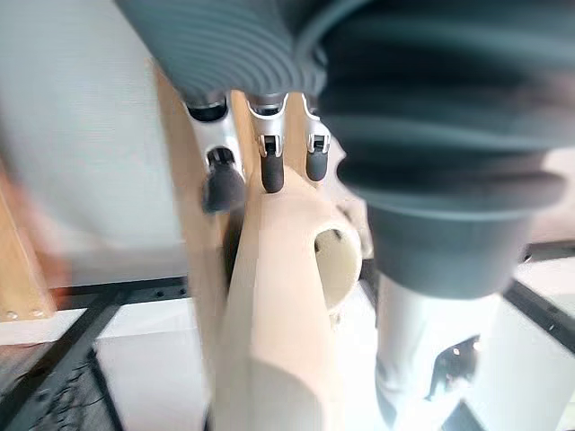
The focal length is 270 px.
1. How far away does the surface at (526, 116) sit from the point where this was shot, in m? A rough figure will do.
0.05 meters
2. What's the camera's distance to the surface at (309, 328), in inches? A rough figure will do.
3 inches
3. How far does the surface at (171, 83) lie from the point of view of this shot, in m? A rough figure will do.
0.09 meters
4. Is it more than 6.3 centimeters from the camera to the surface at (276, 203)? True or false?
true
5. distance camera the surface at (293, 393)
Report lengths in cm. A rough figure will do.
6 centimeters
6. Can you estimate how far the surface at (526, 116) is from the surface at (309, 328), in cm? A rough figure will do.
7 centimeters
